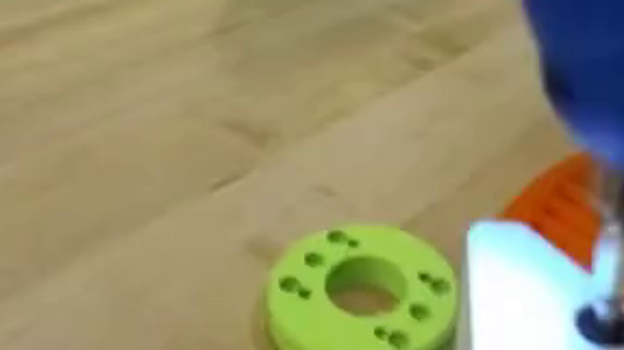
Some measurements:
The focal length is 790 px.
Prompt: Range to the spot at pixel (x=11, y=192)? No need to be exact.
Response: That's 17 inches.

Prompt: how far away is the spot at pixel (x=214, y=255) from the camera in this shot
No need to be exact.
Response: I'd say 16 inches.

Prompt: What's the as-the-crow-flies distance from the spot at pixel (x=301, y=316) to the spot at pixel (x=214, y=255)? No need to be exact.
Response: Around 3 inches, point to point.

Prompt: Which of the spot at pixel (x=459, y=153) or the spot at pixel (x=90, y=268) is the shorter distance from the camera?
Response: I'd say the spot at pixel (x=90, y=268).

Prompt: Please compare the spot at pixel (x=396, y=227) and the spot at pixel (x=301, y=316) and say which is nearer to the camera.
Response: Going with the spot at pixel (x=301, y=316).

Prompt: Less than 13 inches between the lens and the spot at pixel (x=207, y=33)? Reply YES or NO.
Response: NO

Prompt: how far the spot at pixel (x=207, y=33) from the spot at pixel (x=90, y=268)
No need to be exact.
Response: I get 9 inches.

